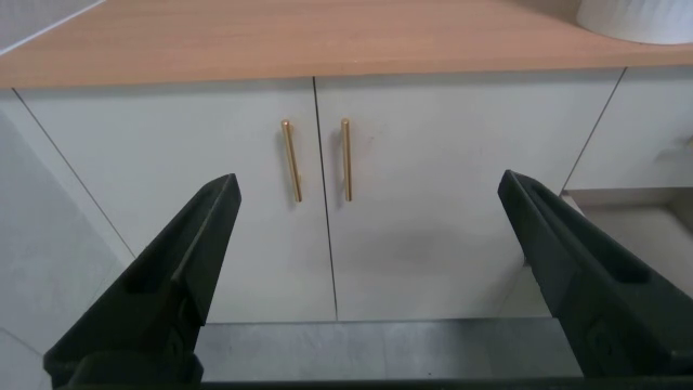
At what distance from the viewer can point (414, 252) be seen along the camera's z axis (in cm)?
68.3

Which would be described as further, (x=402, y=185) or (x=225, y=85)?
(x=402, y=185)

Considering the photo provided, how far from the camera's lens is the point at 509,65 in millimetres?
407

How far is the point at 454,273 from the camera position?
0.735 m

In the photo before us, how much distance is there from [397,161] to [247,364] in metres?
0.688

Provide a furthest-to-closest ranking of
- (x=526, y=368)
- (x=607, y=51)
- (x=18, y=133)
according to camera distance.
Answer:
(x=526, y=368), (x=18, y=133), (x=607, y=51)

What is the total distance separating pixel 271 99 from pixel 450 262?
1.565 feet

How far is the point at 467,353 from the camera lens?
89.7 cm

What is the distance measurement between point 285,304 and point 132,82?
556 mm

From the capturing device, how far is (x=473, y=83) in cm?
43.7

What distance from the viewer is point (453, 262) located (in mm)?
708

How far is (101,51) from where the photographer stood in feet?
1.430

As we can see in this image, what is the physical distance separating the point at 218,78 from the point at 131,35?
17.4 cm

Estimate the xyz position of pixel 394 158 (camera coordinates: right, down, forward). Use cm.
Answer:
(7.7, -5.9, 52.2)

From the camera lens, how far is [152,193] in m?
0.565

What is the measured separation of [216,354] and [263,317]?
204mm

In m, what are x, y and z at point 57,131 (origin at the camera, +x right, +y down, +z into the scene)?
(-0.392, -0.092, 0.482)

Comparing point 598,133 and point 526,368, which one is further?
point 526,368

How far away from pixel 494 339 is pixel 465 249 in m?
0.395

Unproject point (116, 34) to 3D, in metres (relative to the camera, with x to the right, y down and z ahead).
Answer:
(-0.314, -0.229, 0.487)

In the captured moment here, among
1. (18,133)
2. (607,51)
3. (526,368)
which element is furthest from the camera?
(526,368)

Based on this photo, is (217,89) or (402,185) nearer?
(217,89)

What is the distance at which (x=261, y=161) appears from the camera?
52.1 cm
